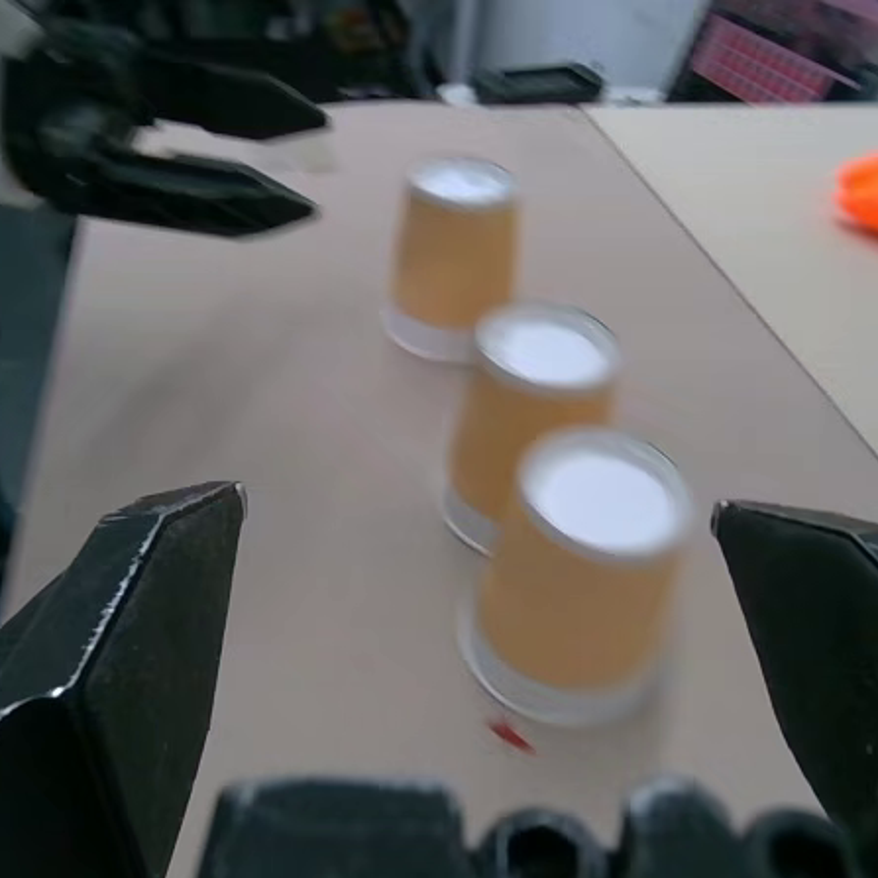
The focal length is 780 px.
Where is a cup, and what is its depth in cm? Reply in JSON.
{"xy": [566, 619], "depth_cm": 23.7}
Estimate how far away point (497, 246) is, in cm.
38.1
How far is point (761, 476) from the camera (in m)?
0.371
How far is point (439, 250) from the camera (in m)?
0.366
